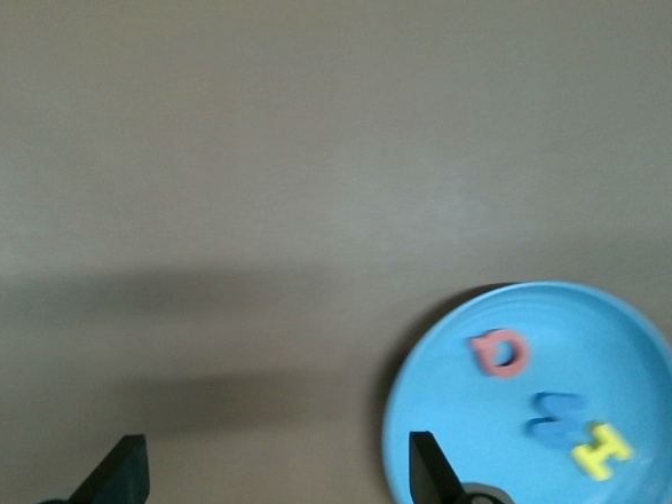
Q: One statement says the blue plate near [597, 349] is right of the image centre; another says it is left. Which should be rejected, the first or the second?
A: the second
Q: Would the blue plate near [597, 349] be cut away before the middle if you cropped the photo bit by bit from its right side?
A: yes
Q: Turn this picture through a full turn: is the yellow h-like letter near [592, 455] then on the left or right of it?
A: right
